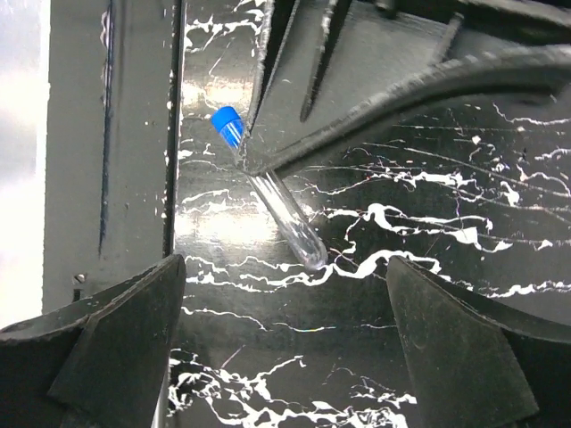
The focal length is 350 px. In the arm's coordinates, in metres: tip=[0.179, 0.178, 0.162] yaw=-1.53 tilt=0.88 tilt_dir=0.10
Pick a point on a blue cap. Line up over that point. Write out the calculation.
Blue cap: at (227, 115)
Going straight down, the gripper lands at: (300, 240)
Offset right in the picture ≈ -0.026 m
Offset up in the picture ≈ 0.066 m
Picture right, in the arm's axes = (cos(yaw), sin(yaw)) = (cos(-1.53), sin(-1.53)) = (0.041, -0.999)
Picture up, in the arm's axes = (-sin(yaw), cos(yaw)) = (0.999, 0.041)
Move = offset right × picture right + offset up × picture up = -0.026 × (0.041, -0.999) + 0.066 × (0.999, 0.041) = (0.065, 0.029) m
New position = tip + move = (0.179, 0.178) + (0.065, 0.029) = (0.244, 0.207) m
Length of the move = √(0.065² + 0.029²) = 0.071 m
Lined up already (within 0.02 m)? 0.071 ≥ 0.02, so no
